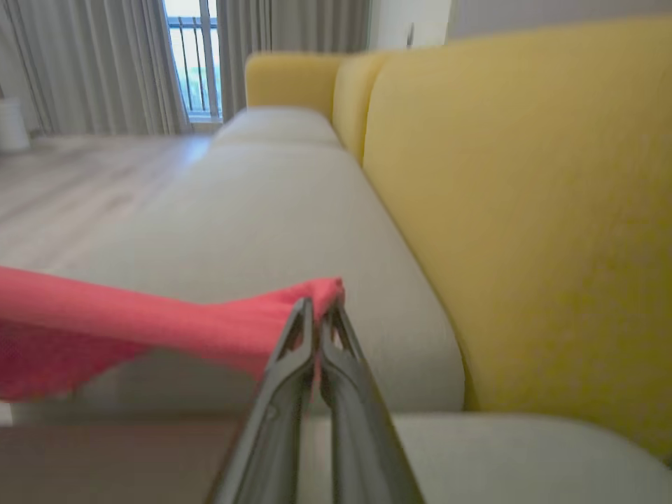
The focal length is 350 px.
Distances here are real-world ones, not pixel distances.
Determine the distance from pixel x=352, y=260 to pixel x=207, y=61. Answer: 3.318 m
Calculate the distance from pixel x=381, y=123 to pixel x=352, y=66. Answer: 0.819 m
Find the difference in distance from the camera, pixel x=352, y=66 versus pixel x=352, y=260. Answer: 1.166 m
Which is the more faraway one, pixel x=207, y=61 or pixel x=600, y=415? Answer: pixel x=207, y=61
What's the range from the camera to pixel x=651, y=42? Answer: 0.297 m
